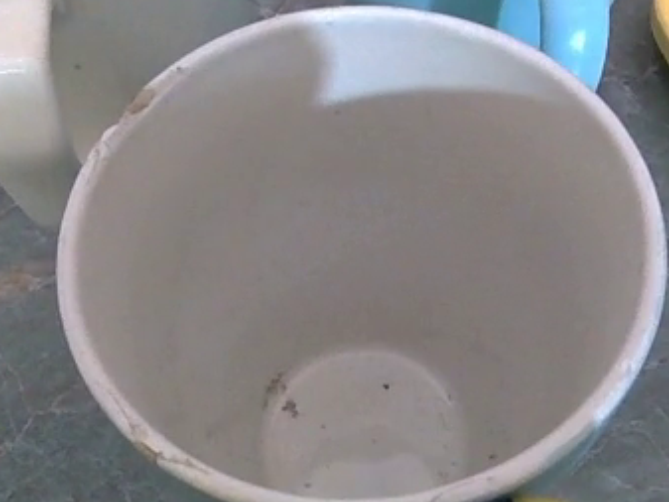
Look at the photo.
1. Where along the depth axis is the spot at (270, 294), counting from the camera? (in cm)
16.8 centimeters
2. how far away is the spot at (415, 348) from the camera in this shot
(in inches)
7.4 inches
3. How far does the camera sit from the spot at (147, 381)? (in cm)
12.0 centimeters
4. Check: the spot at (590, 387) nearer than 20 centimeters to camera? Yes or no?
Yes
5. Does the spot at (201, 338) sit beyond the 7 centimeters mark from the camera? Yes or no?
Yes
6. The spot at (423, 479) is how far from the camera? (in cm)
17.9 centimeters
